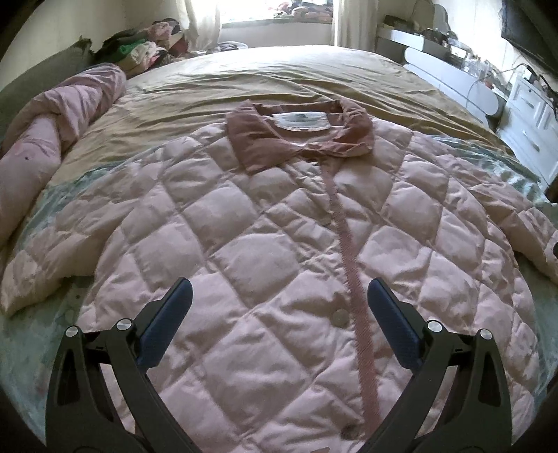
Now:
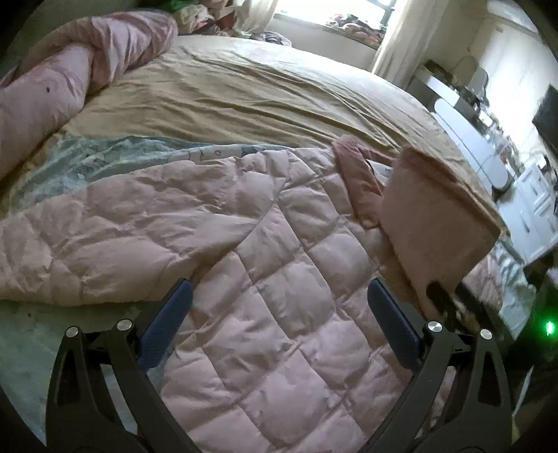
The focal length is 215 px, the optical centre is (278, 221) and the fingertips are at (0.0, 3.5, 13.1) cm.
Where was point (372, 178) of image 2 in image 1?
[264, 126]
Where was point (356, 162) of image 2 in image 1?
[243, 118]
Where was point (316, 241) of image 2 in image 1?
[191, 201]
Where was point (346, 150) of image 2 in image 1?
[236, 112]
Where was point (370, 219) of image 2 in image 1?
[256, 163]
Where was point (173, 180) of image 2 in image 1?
[96, 190]
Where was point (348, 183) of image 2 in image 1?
[234, 140]
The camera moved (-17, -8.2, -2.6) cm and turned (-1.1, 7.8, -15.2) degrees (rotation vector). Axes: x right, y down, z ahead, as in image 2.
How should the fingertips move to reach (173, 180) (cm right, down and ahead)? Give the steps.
Same point in image 1: (96, 190)
Lens distortion: too large to triangulate
Depth: about 23.4 cm
Right of the camera: about -12.7 cm
Down from the camera: about -5.0 cm
From the fingertips = (right, down, depth) - fingertips = (-12.7, -5.0, 23.4) - (0.0, 3.5, 13.1) = (-12.7, -8.5, 10.3) cm
Is that point where the fingertips would close? no
